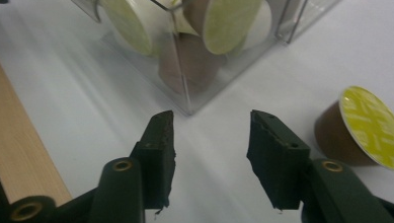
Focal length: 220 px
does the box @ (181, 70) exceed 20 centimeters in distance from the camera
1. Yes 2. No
2. No
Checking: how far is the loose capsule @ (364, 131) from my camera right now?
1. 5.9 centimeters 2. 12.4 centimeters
2. 12.4 centimeters
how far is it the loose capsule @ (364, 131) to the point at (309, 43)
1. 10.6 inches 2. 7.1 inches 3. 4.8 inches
3. 4.8 inches
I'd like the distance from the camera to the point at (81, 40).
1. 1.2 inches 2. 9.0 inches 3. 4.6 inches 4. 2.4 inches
2. 9.0 inches
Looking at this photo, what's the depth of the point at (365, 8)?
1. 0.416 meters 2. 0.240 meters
2. 0.240 meters
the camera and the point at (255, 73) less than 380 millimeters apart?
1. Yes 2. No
1. Yes
